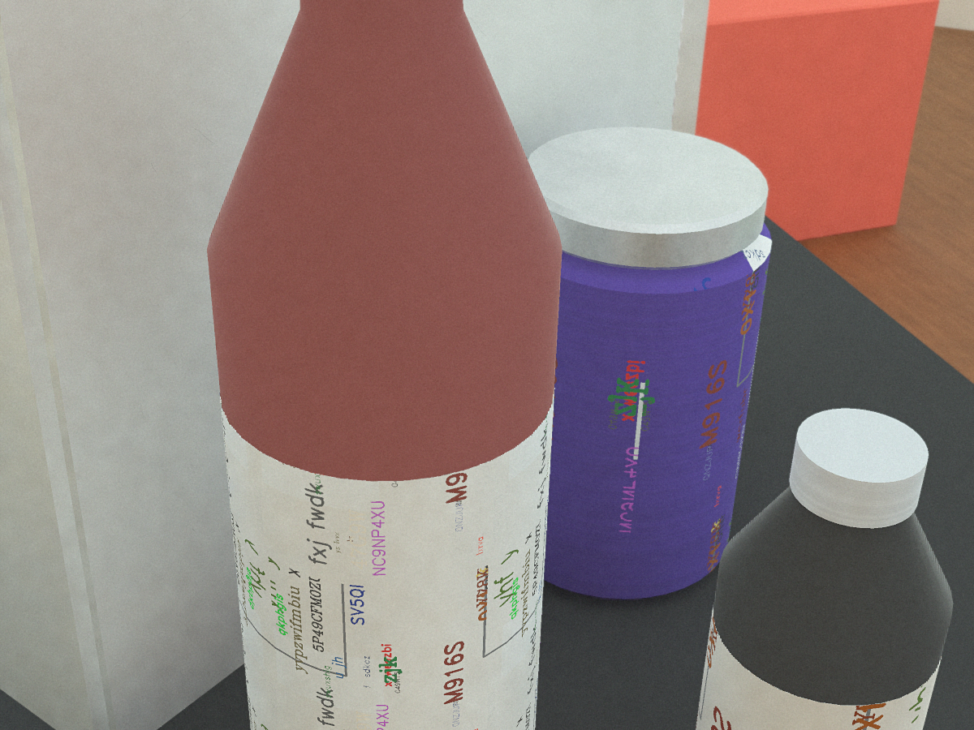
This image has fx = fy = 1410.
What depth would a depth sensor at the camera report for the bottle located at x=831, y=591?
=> 12.8 inches.
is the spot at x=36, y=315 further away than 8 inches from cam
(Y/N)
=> Y.
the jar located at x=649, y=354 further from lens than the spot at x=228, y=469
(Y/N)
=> Y.
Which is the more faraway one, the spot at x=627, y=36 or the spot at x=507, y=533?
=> The spot at x=627, y=36.
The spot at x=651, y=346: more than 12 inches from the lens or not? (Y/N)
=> Y.
